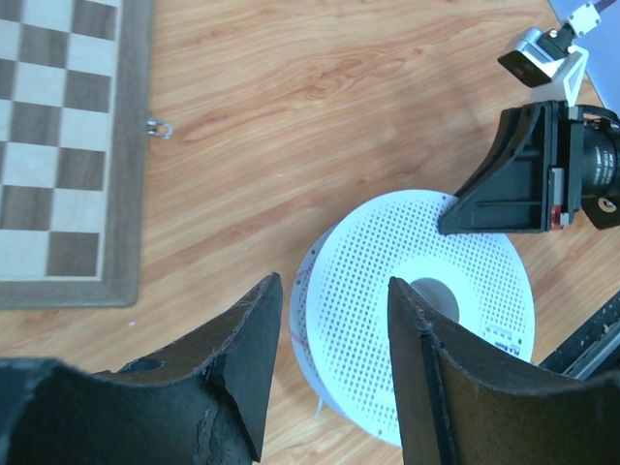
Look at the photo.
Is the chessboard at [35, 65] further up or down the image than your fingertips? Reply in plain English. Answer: The chessboard at [35, 65] is further up in the image.
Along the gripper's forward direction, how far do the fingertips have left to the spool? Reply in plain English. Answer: About 11.5 cm along the axis.
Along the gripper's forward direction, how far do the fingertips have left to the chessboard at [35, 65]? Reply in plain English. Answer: About 20.2 cm along the axis.
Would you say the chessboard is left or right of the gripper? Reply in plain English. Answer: I'd say left.
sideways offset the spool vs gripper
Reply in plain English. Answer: Estimate: 10.3 cm right.
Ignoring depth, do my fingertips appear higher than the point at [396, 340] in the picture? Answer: Yes.
